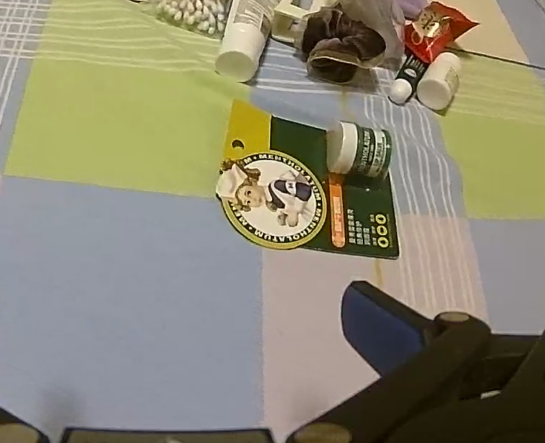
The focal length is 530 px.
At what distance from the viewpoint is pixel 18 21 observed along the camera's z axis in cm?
32.0

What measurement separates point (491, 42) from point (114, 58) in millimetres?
343

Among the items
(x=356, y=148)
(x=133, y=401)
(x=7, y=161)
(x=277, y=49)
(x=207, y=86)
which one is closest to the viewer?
(x=133, y=401)

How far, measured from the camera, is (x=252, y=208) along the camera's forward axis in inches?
11.57

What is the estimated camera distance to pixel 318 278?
0.287m

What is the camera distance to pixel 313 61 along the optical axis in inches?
13.96

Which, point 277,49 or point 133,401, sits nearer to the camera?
point 133,401

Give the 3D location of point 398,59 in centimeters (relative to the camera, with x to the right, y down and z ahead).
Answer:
(10.3, -12.3, 39.8)

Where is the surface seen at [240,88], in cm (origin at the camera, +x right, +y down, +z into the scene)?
(-2.0, -8.6, 33.9)

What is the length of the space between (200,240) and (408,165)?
0.495ft

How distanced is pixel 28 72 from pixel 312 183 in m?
0.191

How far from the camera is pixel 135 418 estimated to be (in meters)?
0.226

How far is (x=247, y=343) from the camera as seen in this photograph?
25.9cm

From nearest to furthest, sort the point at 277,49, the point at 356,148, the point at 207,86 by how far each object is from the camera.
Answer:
the point at 356,148 → the point at 207,86 → the point at 277,49

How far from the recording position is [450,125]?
1.235 ft

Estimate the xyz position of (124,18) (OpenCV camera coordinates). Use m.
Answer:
(-0.102, -0.143, 0.346)

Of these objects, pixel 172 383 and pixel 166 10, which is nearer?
pixel 172 383

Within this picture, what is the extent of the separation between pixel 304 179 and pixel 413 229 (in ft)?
0.245

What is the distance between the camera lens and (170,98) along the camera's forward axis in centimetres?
32.1

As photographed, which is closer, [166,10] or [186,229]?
[186,229]

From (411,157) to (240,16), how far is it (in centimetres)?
14.9

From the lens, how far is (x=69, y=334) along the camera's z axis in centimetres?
23.5

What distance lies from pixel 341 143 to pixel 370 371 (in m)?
0.127
